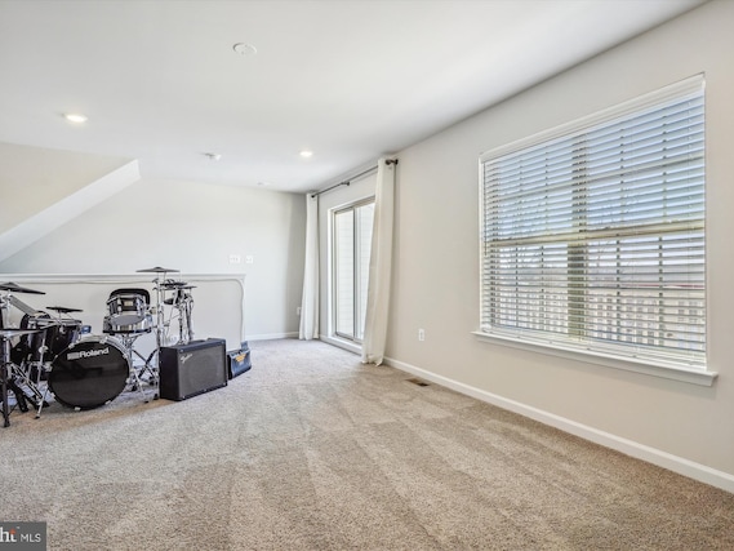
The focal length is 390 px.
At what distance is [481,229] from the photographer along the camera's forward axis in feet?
10.6

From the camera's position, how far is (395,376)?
3986mm

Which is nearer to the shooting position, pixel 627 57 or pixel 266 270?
pixel 627 57

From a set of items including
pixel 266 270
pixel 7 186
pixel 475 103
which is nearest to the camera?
pixel 475 103

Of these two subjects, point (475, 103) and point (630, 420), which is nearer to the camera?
point (630, 420)

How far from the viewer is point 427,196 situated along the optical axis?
152 inches

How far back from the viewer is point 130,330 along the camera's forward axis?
10.9ft

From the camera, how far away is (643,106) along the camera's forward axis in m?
2.15

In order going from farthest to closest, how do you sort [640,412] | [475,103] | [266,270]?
[266,270] > [475,103] > [640,412]

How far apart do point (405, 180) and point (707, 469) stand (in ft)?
10.8

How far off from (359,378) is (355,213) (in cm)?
254

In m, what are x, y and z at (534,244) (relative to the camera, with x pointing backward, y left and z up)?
(-2.81, -1.21, 0.22)

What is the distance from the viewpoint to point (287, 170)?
5091 mm

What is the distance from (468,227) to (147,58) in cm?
257

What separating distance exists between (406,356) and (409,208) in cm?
157

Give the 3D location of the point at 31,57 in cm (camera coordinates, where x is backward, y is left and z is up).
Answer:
(-238, 202, 131)

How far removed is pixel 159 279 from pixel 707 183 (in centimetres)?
442

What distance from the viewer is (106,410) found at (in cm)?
303

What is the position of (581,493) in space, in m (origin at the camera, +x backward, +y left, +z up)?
(-1.83, -1.00, -1.02)

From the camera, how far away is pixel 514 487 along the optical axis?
1.89 metres

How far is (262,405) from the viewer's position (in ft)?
10.2

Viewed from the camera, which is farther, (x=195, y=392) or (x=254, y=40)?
(x=195, y=392)

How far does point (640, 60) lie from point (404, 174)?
235cm
